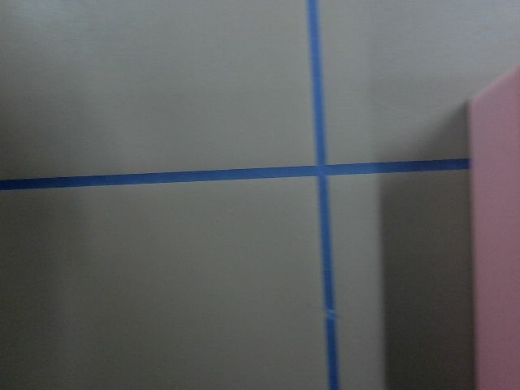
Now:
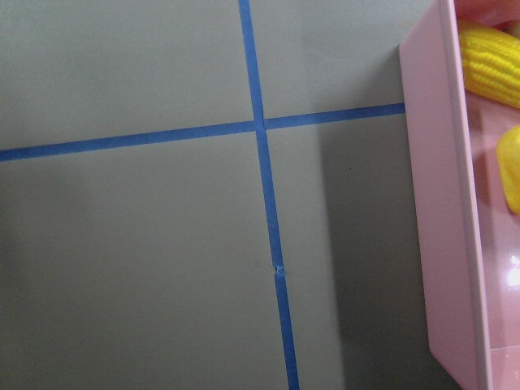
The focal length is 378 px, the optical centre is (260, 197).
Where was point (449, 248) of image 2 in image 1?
[510, 317]
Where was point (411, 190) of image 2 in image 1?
[470, 246]
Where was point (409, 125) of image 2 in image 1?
[473, 182]
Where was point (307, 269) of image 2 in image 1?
[357, 315]
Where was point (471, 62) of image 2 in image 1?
out of view
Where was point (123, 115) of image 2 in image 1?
[193, 153]
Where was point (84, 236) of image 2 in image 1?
[147, 263]
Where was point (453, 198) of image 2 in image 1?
[519, 269]
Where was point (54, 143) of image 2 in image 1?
[127, 174]
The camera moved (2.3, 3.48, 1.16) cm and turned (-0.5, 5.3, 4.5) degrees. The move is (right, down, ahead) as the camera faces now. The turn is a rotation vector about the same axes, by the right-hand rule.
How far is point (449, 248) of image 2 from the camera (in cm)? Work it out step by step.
Match in image 1: (510, 317)
Lens distortion: small
Corrected for the turn = (510, 317) rotated by (0.5, -5.3, -4.5) degrees = (470, 289)
Shift in y = 289 - 248 = 41 px
Pixels from centre = 289 - 197 = 92 px
Depth = (focal length * move down - pixels from centre * move ahead) / shift = (378 * 3.48 - 92 * 1.16) / 41 = (1315.44 - 106.72) / 41 = 1208.72 / 41 = 29.5 cm
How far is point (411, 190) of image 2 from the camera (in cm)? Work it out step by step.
Match in image 1: (470, 246)
Lens distortion: small
Corrected for the turn = (470, 246) rotated by (0.5, -5.3, -4.5) degrees = (429, 226)
Shift in y = 226 - 190 = 36 px
Pixels from centre = 226 - 197 = 29 px
Depth = (focal length * move down - pixels from centre * move ahead) / shift = (378 * 3.48 - 29 * 1.16) / 36 = (1315.44 - 33.64) / 36 = 1281.8 / 36 = 35.6 cm
